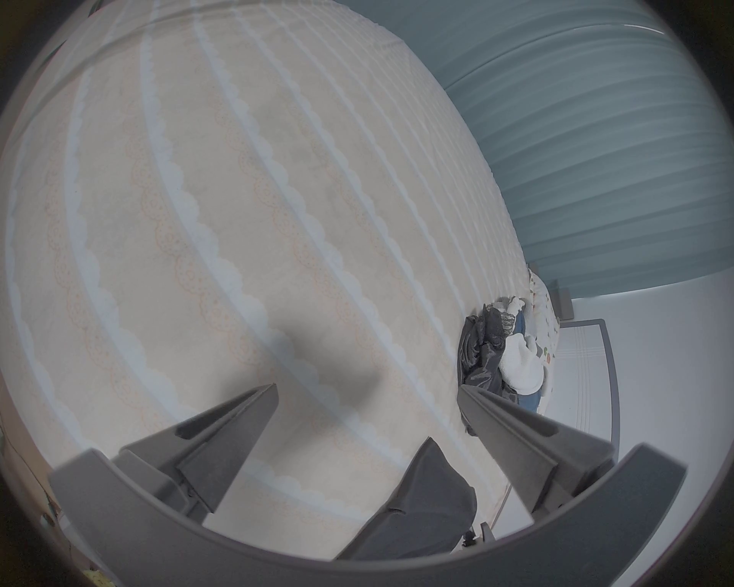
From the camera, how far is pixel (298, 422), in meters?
0.126 meters
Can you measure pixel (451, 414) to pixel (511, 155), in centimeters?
143.2 centimeters
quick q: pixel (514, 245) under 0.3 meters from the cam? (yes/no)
No
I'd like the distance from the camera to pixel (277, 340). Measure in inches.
5.0 inches
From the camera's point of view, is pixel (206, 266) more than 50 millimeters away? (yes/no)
Yes
